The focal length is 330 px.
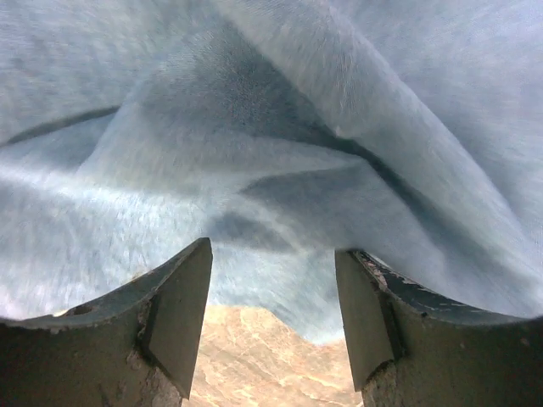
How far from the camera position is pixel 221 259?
0.586ft

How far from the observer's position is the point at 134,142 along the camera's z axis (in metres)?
0.141

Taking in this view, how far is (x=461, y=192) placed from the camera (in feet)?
0.479

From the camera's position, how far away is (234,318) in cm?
23.0

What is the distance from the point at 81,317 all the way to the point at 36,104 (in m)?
0.115

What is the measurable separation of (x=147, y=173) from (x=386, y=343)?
119mm

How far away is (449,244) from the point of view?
16.2 cm

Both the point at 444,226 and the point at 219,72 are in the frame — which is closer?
the point at 219,72

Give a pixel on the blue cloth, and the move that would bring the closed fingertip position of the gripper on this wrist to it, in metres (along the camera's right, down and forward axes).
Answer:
[255,136], offset (-0.007, -0.048, -0.006)

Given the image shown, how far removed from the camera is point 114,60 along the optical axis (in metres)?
0.134

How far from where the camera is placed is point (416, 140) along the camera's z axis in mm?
136

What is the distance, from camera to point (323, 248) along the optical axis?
16.0 cm

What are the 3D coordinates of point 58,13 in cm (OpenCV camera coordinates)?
(-8.3, -7.2, 12.4)

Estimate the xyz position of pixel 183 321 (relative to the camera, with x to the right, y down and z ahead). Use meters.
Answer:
(-0.029, 0.037, 0.103)

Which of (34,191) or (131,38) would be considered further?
(34,191)

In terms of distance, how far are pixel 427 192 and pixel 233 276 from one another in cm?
11.0

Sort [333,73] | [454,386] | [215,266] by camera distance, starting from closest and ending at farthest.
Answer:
[454,386], [333,73], [215,266]
